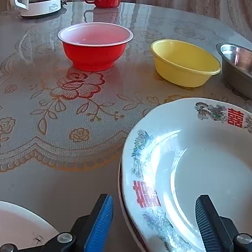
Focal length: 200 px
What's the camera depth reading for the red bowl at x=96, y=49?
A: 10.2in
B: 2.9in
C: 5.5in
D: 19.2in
A: 10.2in
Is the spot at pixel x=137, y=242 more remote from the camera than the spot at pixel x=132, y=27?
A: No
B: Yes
A: No
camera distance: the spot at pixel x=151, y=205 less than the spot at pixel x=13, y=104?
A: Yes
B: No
A: Yes
